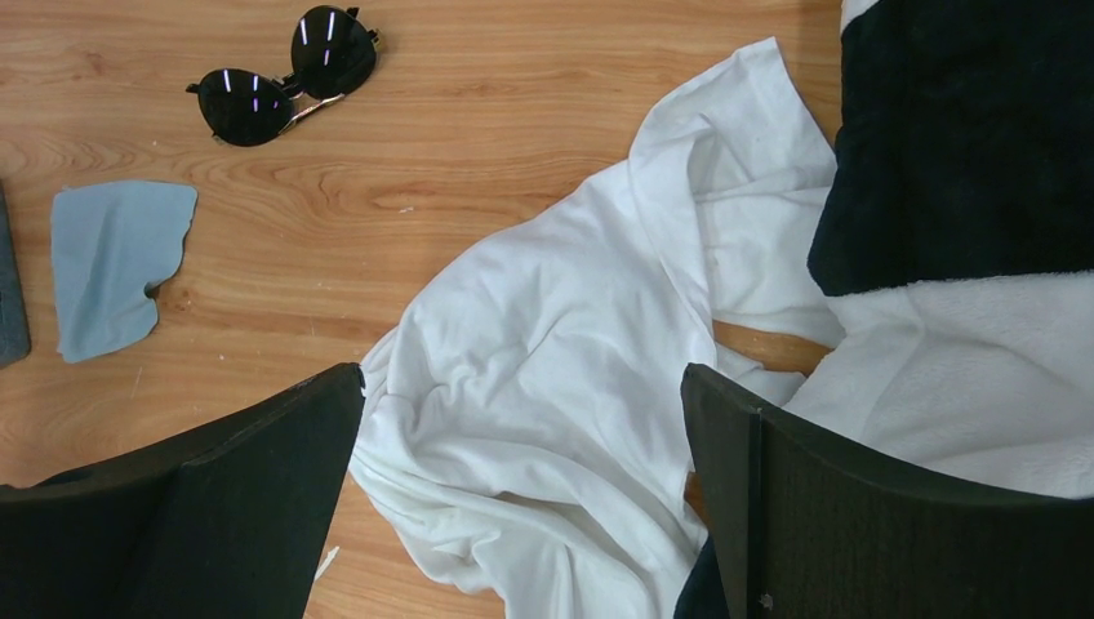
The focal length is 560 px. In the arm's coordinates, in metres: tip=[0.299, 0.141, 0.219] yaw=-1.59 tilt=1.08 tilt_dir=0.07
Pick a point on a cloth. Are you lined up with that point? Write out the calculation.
Cloth: at (119, 219)
Spot straight below the gripper: (585, 400)
Error right in the image ≈ -0.360 m
Error up in the image ≈ 0.140 m
Image right, in the arm's axes = (cos(yaw), sin(yaw)) = (cos(-1.59), sin(-1.59)) = (-0.019, -1.000)
Image up, in the arm's axes = (-sin(yaw), cos(yaw)) = (1.000, -0.019)
Move = error right × image right + error up × image up = -0.360 × (-0.019, -1.000) + 0.140 × (1.000, -0.019) = (0.147, 0.357) m
Target = tip + move = (0.299, 0.141) + (0.147, 0.357) = (0.446, 0.498) m
Length of the move = √(0.147² + 0.357²) = 0.386 m
Lined up (within 0.02 m)? 0.386 ≥ 0.02, so no
